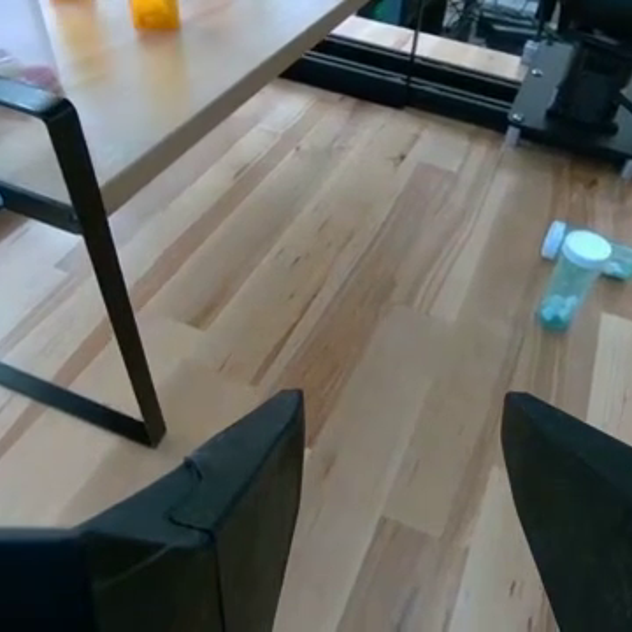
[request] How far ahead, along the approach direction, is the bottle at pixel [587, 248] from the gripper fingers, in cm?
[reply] 22.7
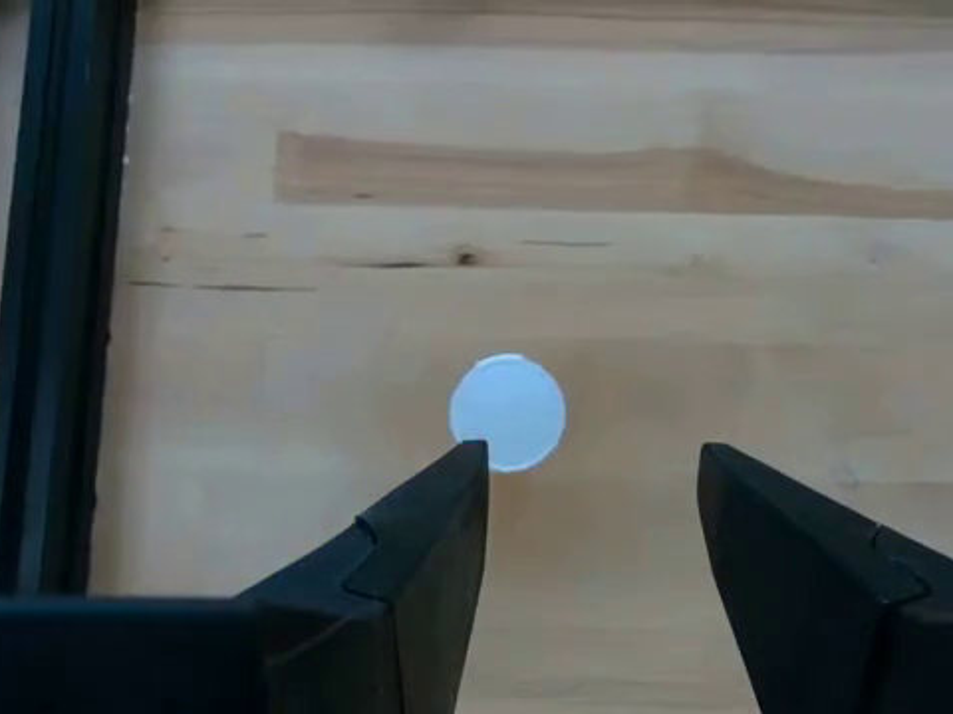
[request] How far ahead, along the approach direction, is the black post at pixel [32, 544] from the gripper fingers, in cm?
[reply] 6.4
